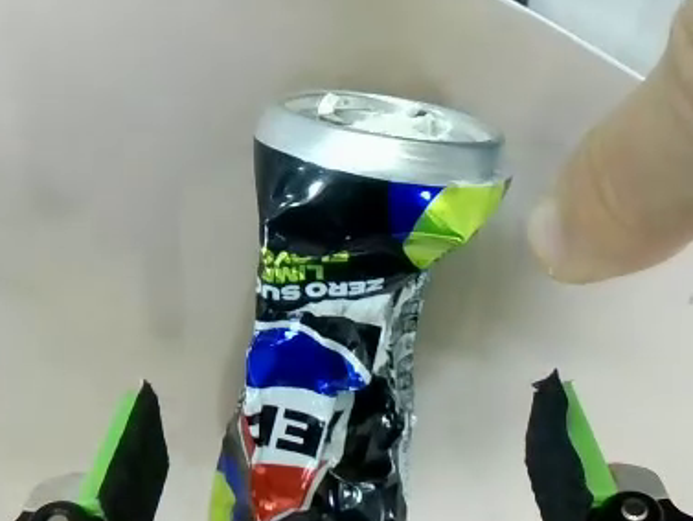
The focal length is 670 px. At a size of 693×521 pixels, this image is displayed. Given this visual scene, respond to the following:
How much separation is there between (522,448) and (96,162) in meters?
0.14

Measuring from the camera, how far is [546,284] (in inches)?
6.82

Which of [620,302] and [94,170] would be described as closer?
[94,170]

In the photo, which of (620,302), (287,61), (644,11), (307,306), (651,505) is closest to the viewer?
(651,505)

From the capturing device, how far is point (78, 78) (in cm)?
13.8

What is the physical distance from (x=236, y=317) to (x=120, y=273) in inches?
1.21

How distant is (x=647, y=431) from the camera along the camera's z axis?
0.653 ft

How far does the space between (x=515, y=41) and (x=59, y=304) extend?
0.424ft

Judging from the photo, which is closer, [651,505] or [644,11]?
[651,505]

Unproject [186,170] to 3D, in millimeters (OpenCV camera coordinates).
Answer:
(-37, -21, 149)

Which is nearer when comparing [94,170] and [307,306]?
[307,306]

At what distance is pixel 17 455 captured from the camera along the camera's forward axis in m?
0.17

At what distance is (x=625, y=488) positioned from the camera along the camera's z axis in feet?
0.34

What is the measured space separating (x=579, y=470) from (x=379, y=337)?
45mm

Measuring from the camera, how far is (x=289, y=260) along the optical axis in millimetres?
118

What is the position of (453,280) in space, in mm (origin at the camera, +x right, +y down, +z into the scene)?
(27, 5, 169)

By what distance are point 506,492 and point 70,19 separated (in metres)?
0.18

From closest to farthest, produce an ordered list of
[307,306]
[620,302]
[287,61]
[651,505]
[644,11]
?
[651,505] < [307,306] < [287,61] < [620,302] < [644,11]

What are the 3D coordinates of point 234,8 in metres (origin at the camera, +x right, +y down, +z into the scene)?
(-0.024, -0.055, 0.137)

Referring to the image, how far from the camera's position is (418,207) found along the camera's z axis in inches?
4.40

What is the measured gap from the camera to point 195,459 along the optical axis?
0.18 meters

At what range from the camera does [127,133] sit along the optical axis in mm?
145

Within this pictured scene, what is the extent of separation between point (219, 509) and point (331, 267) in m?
0.07
